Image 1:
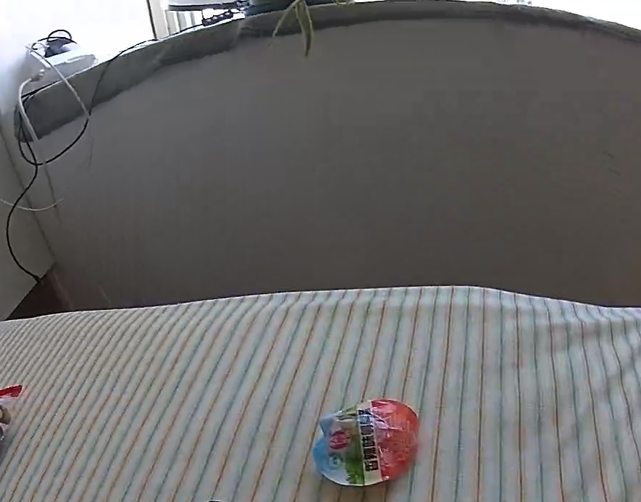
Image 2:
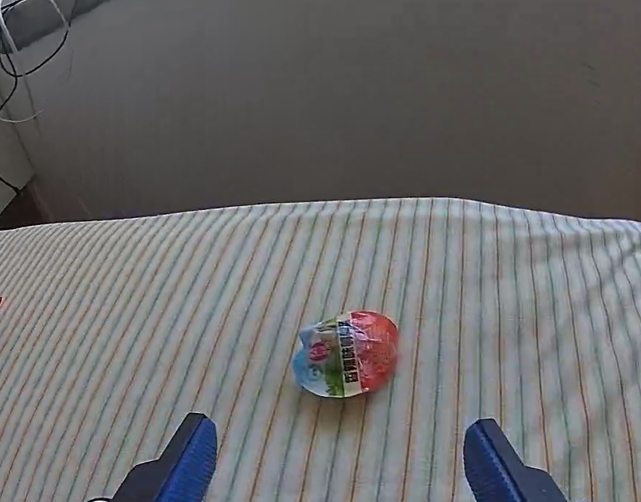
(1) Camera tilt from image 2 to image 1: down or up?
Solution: up
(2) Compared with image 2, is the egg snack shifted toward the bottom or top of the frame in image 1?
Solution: bottom
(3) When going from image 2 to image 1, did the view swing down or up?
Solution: up
